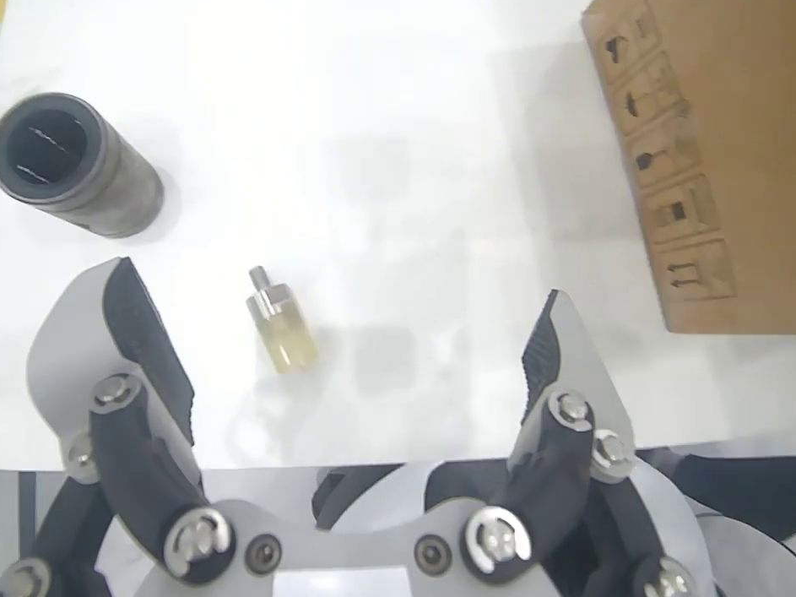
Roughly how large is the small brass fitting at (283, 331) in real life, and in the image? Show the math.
True size ≈ 6.2 cm
Opposite edges: (255, 267), (301, 370)
Size in pixels = √((301 − 255)² + (370 − 267)²) = 113 px
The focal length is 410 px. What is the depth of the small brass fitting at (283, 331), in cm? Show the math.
Distance = focal length × true size / size in pixels = 410 × 6.2 / 113 = 22.5 cm
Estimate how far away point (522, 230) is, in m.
0.261
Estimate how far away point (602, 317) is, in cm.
25.9
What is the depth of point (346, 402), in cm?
23.4
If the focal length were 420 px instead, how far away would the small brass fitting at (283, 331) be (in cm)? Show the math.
Distance = focal length × true size / size in pixels = 420 × 6.2 / 113 = 23.0 cm
